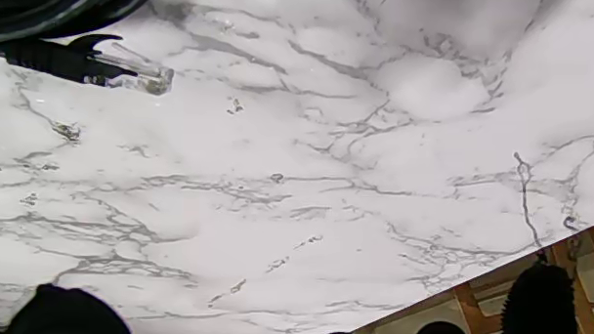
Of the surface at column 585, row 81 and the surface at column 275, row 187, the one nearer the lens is the surface at column 585, row 81.
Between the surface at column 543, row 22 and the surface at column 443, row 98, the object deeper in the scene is the surface at column 443, row 98.
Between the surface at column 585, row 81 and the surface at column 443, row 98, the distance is 6.1 centimeters.
